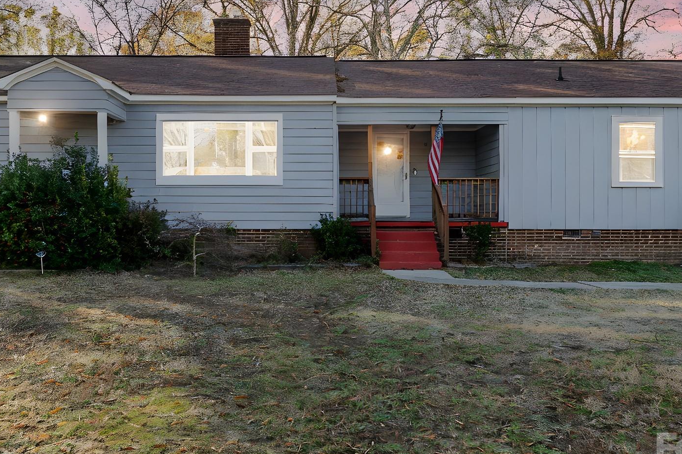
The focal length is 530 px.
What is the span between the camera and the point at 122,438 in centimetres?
292

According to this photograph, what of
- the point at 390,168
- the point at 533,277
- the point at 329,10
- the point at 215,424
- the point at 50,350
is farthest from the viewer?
the point at 329,10

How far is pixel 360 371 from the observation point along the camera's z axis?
4112 millimetres

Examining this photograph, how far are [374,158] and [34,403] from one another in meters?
9.55

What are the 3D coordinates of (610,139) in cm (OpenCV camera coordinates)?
(538, -177, 1070)

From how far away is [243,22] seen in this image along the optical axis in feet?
42.0

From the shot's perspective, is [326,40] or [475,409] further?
[326,40]

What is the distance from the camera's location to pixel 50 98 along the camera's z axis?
8.73m

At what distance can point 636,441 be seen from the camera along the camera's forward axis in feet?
10.1

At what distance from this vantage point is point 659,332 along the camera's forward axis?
5200 millimetres

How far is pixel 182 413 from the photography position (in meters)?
3.27

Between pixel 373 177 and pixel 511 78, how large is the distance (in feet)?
12.6

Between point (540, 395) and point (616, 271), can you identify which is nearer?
point (540, 395)

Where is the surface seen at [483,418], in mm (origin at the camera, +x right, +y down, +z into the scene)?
(863, 1159, 3338)

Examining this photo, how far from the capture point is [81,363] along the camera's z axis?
404 centimetres

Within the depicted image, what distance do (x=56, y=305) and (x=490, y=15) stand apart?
19621 mm

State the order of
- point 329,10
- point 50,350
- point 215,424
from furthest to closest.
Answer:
point 329,10 → point 50,350 → point 215,424

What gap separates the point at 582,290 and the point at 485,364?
411cm

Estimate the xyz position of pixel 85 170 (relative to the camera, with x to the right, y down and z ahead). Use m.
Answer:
(-4.13, -0.92, 8.30)

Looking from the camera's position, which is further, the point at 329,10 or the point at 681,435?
the point at 329,10

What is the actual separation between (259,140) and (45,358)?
262 inches

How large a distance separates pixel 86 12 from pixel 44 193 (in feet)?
53.3

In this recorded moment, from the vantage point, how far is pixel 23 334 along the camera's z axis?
15.5 feet
